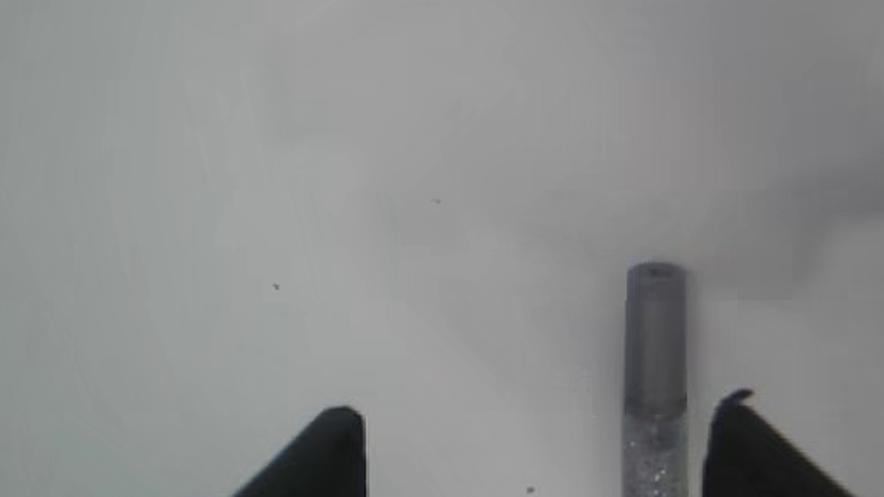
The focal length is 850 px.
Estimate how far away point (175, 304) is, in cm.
22.8
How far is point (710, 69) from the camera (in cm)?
17.2
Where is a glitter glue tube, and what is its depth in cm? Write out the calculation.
Location: (656, 437)
Edge pixels: (624, 474), (686, 474)
Size in the image = 686 - 624 = 62 px
Actual size: about 1.4 cm
Distance from the camera = focal length * actual size / size in the image = 850 * 1.4 / 62 = 19.2 cm
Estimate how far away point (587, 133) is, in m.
0.183
